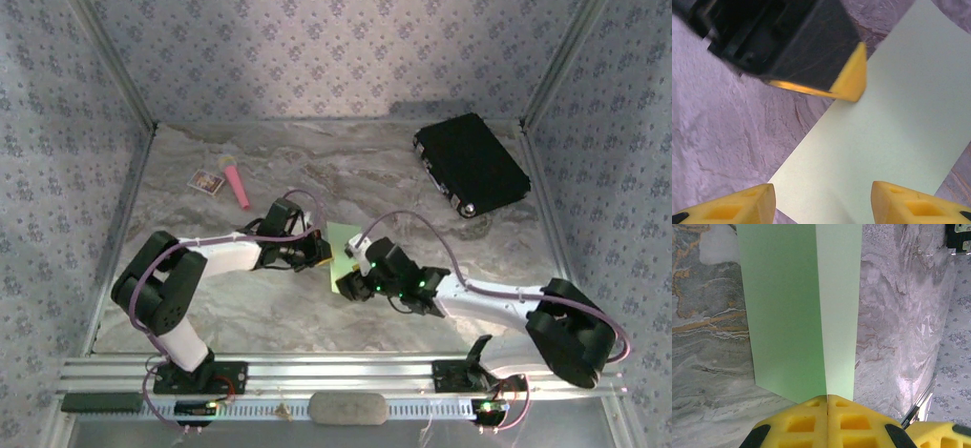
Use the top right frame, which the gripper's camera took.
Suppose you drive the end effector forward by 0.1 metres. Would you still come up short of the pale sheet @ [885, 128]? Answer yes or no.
No.
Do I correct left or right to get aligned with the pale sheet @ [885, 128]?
That's right.
